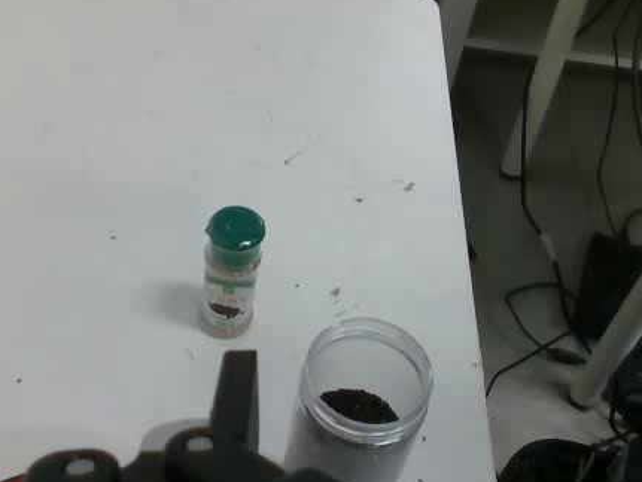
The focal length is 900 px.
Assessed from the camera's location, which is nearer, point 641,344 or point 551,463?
point 551,463

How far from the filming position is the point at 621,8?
152.9 centimetres

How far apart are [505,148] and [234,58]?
2.835ft

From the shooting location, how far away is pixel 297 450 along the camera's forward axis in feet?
1.50

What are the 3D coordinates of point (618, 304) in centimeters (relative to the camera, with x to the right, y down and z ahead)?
(44.4, 9.5, 135.4)

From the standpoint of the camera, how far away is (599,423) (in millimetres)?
1259

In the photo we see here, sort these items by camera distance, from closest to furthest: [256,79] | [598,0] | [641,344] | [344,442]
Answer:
[344,442] → [256,79] → [641,344] → [598,0]

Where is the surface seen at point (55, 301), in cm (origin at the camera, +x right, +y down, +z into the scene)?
(-19.0, 4.3, 64.2)

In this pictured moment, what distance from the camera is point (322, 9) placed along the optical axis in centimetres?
90.7

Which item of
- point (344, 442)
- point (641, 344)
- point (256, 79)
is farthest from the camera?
point (641, 344)

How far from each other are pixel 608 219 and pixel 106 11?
96.9 centimetres

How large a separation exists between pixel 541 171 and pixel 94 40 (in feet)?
3.13

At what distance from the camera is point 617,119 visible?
5.558ft

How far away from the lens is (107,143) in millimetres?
751

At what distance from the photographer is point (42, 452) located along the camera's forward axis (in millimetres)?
566

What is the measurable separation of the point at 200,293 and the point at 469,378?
20.5 cm

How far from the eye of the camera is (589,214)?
152.6 cm

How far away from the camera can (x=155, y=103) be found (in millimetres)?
790

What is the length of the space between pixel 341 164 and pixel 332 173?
14mm

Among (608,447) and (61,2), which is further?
(608,447)

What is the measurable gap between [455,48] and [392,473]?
1.12 meters

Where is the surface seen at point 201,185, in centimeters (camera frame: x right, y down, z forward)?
(-9.7, -4.5, 73.3)

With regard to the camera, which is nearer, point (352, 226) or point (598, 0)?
point (352, 226)
